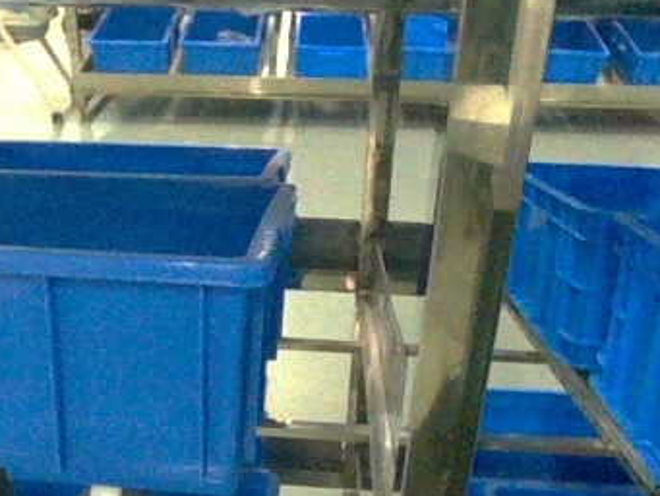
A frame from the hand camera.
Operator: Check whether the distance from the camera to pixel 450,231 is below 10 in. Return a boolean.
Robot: false
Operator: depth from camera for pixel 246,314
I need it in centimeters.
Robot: The camera is 49.5 cm from pixel 246,314.
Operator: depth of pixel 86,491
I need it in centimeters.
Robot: That's 53.4 cm.
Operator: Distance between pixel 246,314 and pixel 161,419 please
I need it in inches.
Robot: Looks like 3.7 in.
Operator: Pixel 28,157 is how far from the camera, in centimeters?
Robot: Looks like 114.5 cm.
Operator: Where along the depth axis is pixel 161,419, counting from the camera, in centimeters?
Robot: Pixel 161,419 sits about 50.9 cm away.
